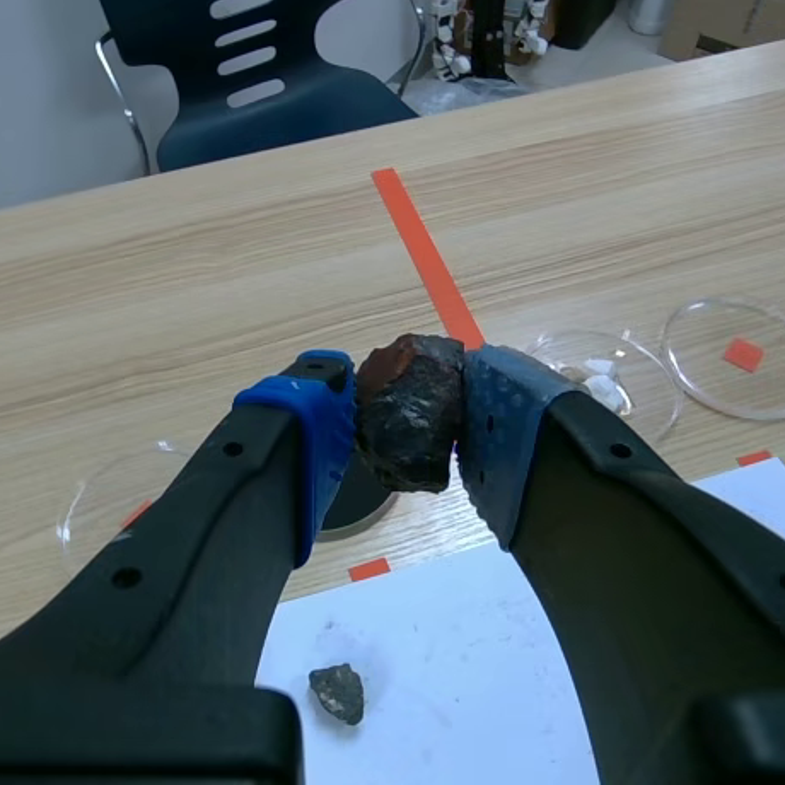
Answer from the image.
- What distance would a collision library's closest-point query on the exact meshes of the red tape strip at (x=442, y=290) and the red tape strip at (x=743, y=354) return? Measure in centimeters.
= 14
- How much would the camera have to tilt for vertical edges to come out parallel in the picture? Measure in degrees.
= 52
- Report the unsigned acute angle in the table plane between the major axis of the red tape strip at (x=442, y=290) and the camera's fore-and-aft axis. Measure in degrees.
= 16
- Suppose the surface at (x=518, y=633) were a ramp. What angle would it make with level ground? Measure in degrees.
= 1
